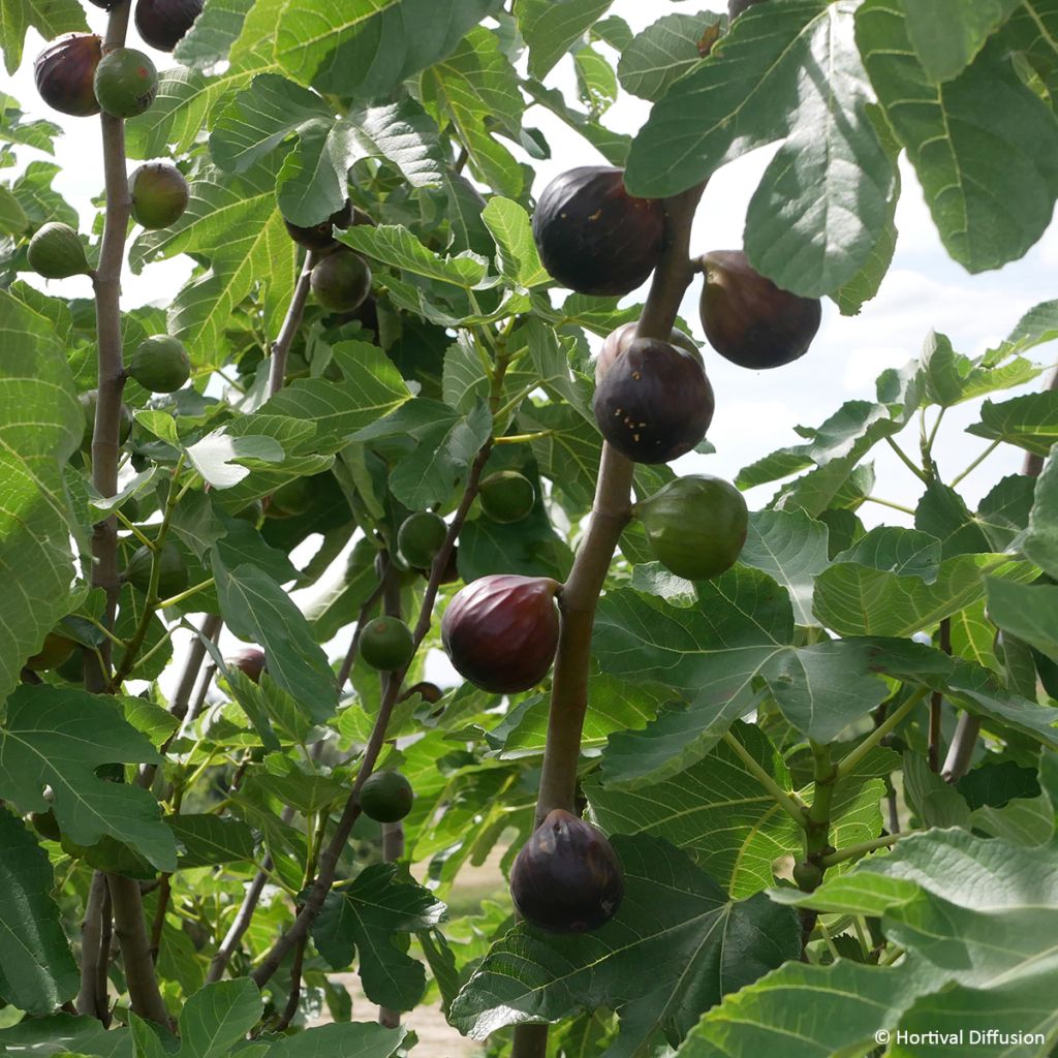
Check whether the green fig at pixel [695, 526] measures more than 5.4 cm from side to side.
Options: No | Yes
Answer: No
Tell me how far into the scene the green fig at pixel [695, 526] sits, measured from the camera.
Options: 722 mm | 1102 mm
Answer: 722 mm
